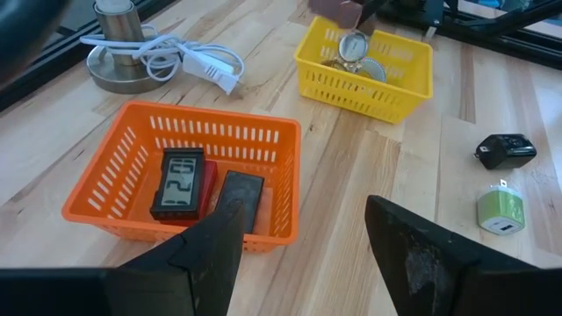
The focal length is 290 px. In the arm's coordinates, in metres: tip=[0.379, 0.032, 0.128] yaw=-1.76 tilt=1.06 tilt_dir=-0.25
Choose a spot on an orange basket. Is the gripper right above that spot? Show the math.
Orange basket: at (248, 141)
Going straight down, the gripper lands at: (278, 304)
Error right in the image ≈ -0.032 m
Error up in the image ≈ 0.130 m
Image right, in the arm's axes = (cos(yaw), sin(yaw)) = (cos(-1.76), sin(-1.76)) = (-0.188, -0.982)
Image up, in the arm's axes = (-sin(yaw), cos(yaw)) = (0.982, -0.188)
Move = error right × image right + error up × image up = -0.032 × (-0.188, -0.982) + 0.130 × (0.982, -0.188) = (0.134, 0.007) m
New position = tip + move = (0.379, 0.032) + (0.134, 0.007) = (0.513, 0.039) m
Distance to move = √(0.134² + 0.007²) = 0.134 m
Lined up (within 0.02 m)? 0.134 ≥ 0.02, so no
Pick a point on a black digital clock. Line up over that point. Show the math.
Black digital clock: at (176, 201)
Going straight down, the gripper lands at: (278, 304)
Error right in the image ≈ -0.083 m
Error up in the image ≈ 0.062 m
Image right, in the arm's axes = (cos(yaw), sin(yaw)) = (cos(-1.76), sin(-1.76)) = (-0.188, -0.982)
Image up, in the arm's axes = (-sin(yaw), cos(yaw)) = (0.982, -0.188)
Move = error right × image right + error up × image up = -0.083 × (-0.188, -0.982) + 0.062 × (0.982, -0.188) = (0.076, 0.070) m
New position = tip + move = (0.379, 0.032) + (0.076, 0.070) = (0.455, 0.102) m
Distance to move = √(0.076² + 0.070²) = 0.103 m
Lined up before the move (within 0.02 m)? 0.103 ≥ 0.02, so no
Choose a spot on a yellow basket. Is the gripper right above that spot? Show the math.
Yellow basket: at (381, 100)
Going straight down, the gripper lands at: (278, 304)
Error right in the image ≈ 0.110 m
Error up in the image ≈ 0.202 m
Image right, in the arm's axes = (cos(yaw), sin(yaw)) = (cos(-1.76), sin(-1.76)) = (-0.188, -0.982)
Image up, in the arm's axes = (-sin(yaw), cos(yaw)) = (0.982, -0.188)
Move = error right × image right + error up × image up = 0.110 × (-0.188, -0.982) + 0.202 × (0.982, -0.188) = (0.178, -0.146) m
New position = tip + move = (0.379, 0.032) + (0.178, -0.146) = (0.557, -0.114) m
Distance to move = √(0.178² + (-0.146)²) = 0.230 m
Lined up (within 0.02 m)? 0.230 ≥ 0.02, so no
